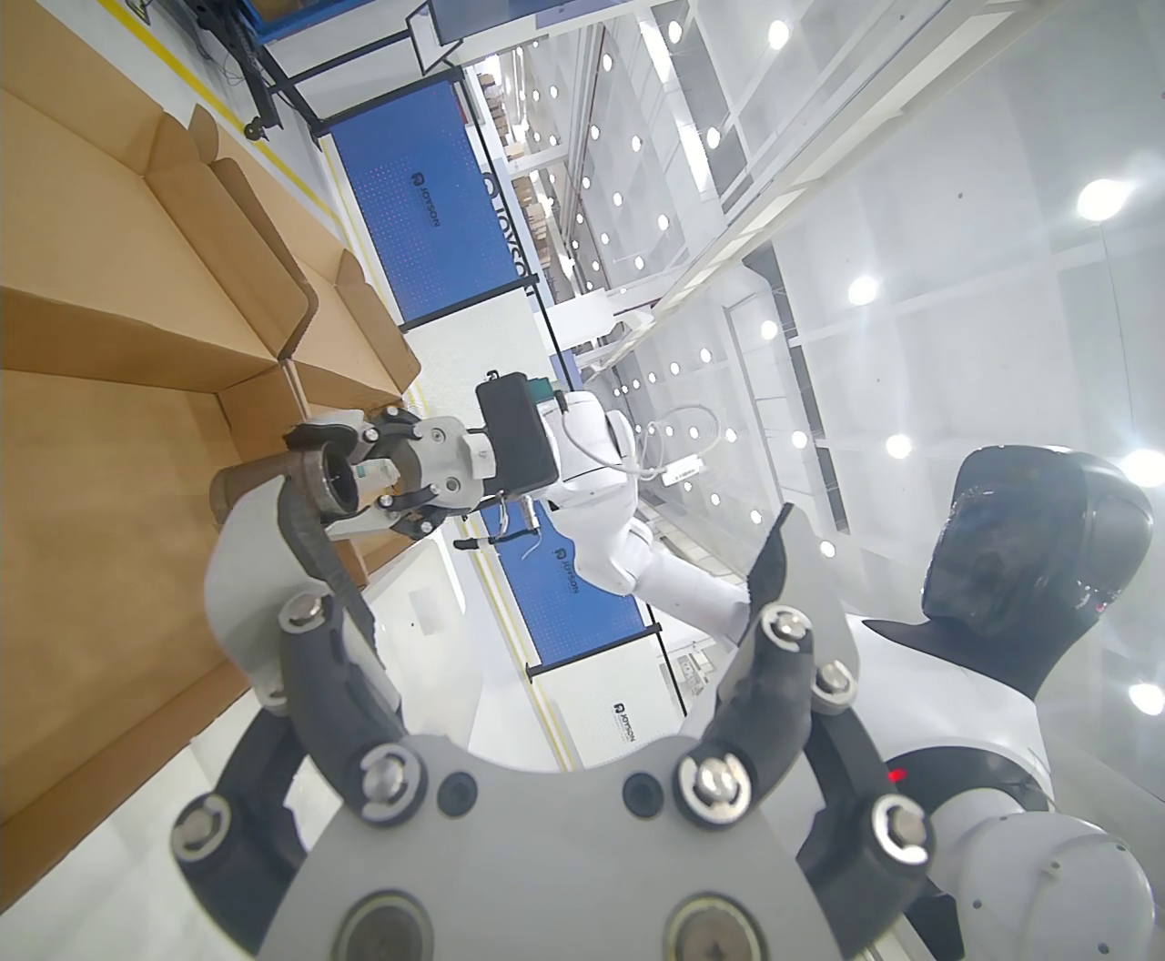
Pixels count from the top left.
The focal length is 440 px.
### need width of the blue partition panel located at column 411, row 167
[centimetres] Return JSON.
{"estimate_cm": 114.9}

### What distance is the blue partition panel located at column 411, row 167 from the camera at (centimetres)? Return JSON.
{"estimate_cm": 387.2}

